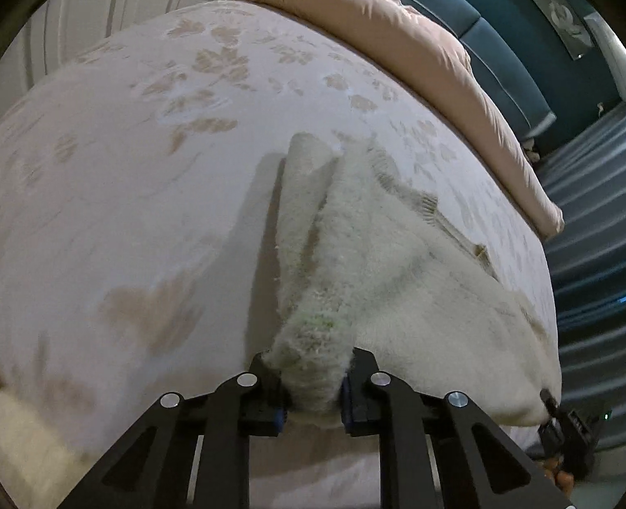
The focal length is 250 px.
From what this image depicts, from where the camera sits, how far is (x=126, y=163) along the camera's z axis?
0.162 metres

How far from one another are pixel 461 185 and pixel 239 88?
492 millimetres

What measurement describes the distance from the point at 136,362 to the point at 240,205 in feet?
0.477

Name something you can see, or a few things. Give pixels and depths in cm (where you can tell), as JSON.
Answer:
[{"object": "fuzzy cream garment", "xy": [380, 255]}, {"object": "bed", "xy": [121, 189], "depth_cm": 15.3}]

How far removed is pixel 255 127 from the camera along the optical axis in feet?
0.811

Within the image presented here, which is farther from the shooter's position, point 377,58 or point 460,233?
point 377,58

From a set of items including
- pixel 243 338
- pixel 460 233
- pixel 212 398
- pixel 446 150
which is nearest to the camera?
pixel 212 398

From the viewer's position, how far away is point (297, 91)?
0.319 metres

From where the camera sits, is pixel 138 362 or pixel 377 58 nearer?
pixel 138 362

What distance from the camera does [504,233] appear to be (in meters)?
0.571

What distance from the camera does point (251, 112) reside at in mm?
254

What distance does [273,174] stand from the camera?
0.773ft

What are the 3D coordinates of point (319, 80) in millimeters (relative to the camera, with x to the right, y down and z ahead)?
(10, -304, 368)

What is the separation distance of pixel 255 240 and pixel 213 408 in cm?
14.9

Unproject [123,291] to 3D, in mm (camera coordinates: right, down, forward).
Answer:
(-126, 22, 132)

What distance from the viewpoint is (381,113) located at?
1.398ft

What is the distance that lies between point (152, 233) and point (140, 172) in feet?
0.197

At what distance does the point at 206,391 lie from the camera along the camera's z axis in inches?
5.35
